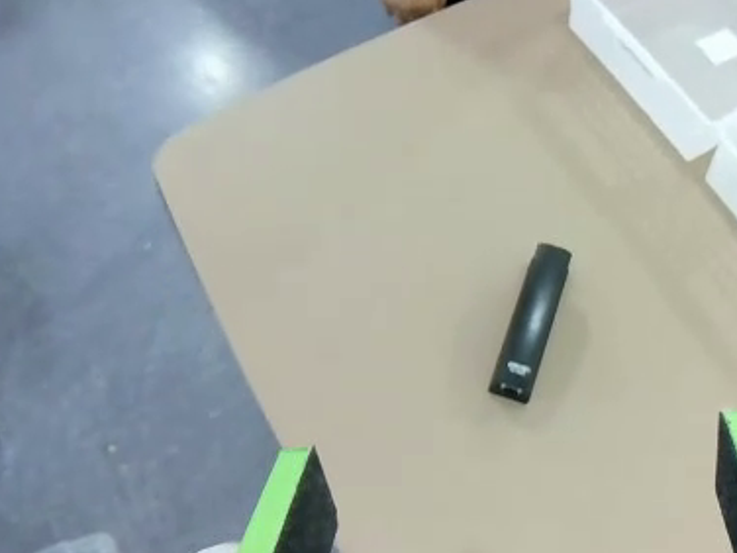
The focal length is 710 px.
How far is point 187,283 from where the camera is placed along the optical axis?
1.61 m

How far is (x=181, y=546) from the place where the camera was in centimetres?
137.1

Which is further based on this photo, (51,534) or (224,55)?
(224,55)

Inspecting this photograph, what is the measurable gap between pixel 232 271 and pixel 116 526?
1049 millimetres

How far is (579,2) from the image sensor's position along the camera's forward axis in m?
0.63

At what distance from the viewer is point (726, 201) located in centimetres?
57.9

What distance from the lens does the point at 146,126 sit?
1815 millimetres

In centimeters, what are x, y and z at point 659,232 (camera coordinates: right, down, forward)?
(25.1, -3.7, 58.0)

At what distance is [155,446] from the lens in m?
1.46

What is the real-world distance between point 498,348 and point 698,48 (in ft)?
1.28

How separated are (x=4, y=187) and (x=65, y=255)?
1.086 feet

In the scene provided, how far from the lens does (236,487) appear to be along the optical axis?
141.6 centimetres

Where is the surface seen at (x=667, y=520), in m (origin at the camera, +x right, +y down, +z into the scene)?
(0.222, 0.189, 0.486)

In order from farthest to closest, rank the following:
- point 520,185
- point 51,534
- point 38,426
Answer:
point 38,426 > point 51,534 > point 520,185

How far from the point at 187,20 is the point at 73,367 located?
3.433ft

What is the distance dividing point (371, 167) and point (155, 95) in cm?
141.8

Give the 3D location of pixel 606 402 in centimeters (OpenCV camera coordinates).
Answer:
(18.4, 10.0, 52.8)

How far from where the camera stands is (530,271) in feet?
1.74

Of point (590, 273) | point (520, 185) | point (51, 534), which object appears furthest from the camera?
point (51, 534)

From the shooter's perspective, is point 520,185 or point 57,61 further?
point 57,61

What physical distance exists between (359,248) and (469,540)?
0.25 m

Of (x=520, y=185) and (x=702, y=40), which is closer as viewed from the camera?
(x=520, y=185)

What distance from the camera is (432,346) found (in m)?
0.56
